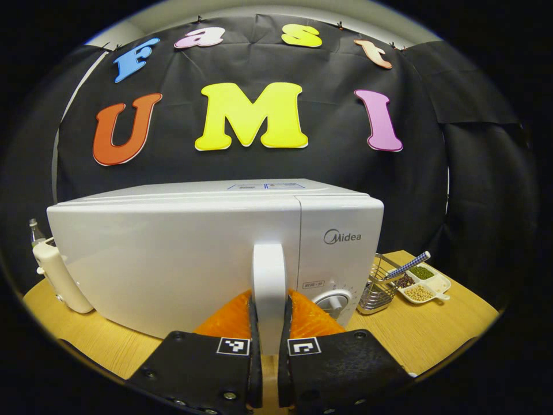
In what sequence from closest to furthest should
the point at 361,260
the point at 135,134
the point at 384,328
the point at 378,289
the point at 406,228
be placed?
the point at 361,260 < the point at 384,328 < the point at 378,289 < the point at 135,134 < the point at 406,228

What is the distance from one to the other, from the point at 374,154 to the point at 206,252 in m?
0.62

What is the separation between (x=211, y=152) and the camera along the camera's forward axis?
502mm

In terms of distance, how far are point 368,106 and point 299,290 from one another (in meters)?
0.70

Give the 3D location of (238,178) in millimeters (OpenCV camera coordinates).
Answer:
(-110, -97, 524)

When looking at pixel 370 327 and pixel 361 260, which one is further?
pixel 370 327

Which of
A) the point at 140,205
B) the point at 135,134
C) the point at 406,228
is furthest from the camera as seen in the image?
the point at 406,228

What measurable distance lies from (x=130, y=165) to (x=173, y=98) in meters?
0.29

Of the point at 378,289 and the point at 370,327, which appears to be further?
the point at 378,289

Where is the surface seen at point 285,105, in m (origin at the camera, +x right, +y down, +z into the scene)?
(0.030, -0.376, 0.511)

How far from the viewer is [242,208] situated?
0.11 metres

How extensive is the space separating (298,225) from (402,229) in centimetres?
68.6

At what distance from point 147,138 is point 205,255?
571 mm

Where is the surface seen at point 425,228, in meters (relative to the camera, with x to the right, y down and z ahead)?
(0.665, 0.102, 0.615)

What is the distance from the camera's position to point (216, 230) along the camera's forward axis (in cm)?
11.5

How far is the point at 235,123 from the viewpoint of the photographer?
1.640 feet

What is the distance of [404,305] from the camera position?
24.9 centimetres

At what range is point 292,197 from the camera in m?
0.13

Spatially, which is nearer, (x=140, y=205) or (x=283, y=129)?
(x=140, y=205)

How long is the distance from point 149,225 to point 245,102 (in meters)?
0.55

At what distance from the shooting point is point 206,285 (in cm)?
12.5

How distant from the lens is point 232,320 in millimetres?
87

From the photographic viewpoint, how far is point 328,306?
0.442 ft
